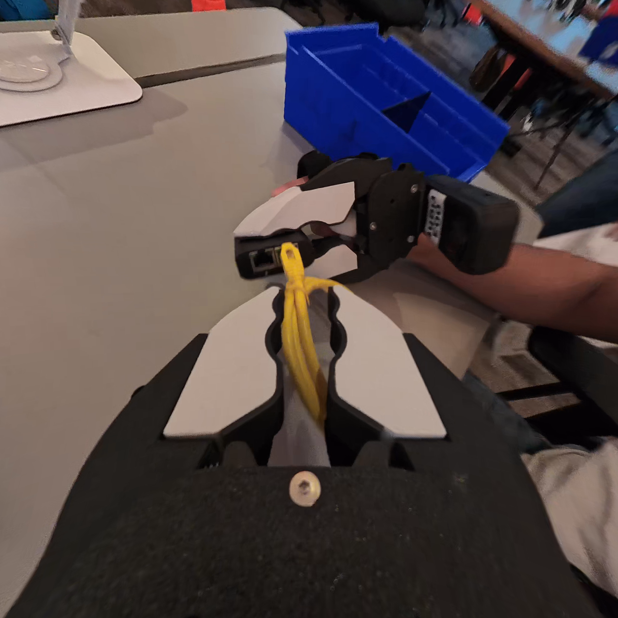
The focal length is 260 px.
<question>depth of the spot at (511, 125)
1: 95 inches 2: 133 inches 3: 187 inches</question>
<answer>1</answer>
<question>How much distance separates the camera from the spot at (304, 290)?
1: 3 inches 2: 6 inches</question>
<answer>2</answer>
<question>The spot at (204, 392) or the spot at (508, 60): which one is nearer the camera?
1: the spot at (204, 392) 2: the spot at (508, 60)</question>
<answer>1</answer>
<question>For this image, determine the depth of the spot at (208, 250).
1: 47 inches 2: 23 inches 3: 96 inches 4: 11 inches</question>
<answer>4</answer>
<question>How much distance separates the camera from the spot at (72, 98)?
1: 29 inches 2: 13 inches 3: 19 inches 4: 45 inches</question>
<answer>2</answer>
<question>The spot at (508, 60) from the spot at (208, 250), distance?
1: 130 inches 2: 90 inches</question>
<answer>1</answer>
